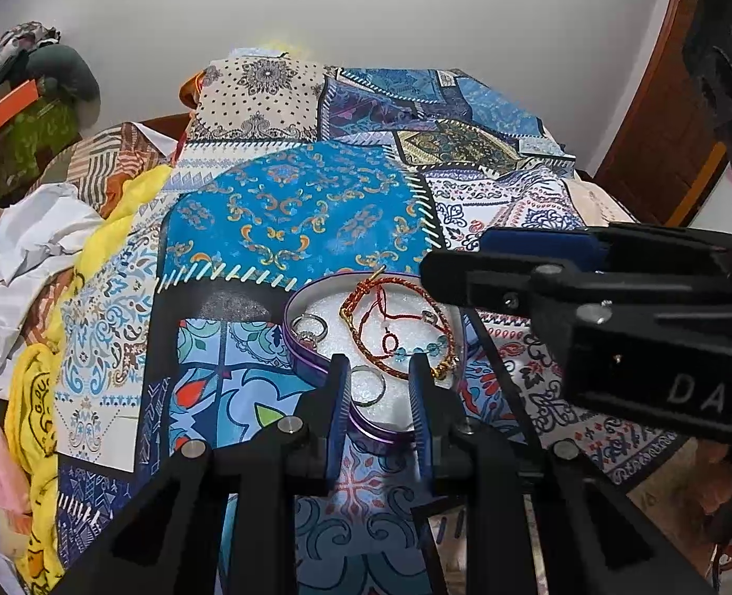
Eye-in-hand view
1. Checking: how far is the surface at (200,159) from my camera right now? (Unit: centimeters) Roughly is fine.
Around 41 cm.
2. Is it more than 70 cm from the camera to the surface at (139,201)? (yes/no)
No
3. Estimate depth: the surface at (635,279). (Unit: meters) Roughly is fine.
Close to 0.05 m.
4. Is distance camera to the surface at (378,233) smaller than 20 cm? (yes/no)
No
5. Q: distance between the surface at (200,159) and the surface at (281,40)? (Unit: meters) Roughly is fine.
Best guess: 1.03 m.
